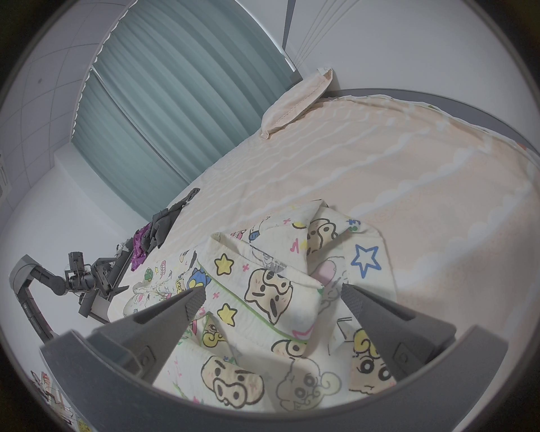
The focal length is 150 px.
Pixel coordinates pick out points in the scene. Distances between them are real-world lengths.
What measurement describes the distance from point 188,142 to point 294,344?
1.92 metres

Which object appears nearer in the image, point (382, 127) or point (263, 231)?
point (263, 231)

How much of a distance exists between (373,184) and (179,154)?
1996 mm

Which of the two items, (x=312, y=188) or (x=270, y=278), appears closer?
(x=270, y=278)

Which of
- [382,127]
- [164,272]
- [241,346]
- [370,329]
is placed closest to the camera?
[370,329]

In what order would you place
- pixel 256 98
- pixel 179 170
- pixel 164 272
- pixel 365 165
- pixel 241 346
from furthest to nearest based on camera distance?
1. pixel 179 170
2. pixel 256 98
3. pixel 164 272
4. pixel 365 165
5. pixel 241 346

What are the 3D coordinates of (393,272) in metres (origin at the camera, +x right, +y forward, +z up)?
(0.090, 0.082, -0.041)

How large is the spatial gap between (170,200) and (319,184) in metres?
2.43

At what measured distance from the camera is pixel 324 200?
17.4cm

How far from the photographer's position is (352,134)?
230mm

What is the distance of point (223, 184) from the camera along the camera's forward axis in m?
0.49

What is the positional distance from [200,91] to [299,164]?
1.59 metres

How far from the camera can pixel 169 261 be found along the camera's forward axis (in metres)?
0.32

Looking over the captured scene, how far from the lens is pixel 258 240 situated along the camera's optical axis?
14.8 cm

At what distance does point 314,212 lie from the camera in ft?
0.44

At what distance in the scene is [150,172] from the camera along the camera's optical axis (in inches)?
66.06

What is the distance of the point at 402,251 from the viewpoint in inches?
3.39

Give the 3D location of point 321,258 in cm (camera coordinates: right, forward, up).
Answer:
(4.8, 12.7, -3.9)

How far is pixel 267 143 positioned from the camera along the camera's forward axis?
535mm

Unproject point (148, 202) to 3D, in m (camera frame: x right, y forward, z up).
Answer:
(-2.064, 2.040, 0.237)

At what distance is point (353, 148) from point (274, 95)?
1467 mm

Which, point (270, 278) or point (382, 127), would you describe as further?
point (382, 127)

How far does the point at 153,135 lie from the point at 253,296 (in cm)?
212.8
